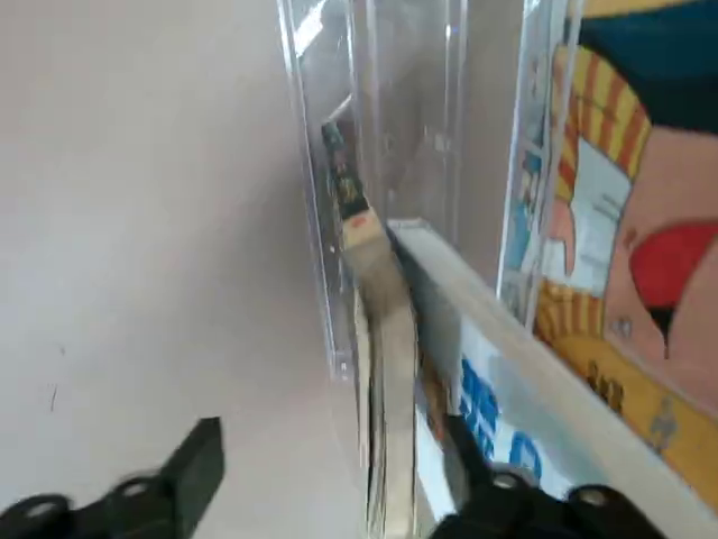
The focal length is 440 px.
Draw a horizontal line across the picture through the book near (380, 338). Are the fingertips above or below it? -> below
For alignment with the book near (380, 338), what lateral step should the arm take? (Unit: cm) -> right: 1.6
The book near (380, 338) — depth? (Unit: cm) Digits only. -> 14.9
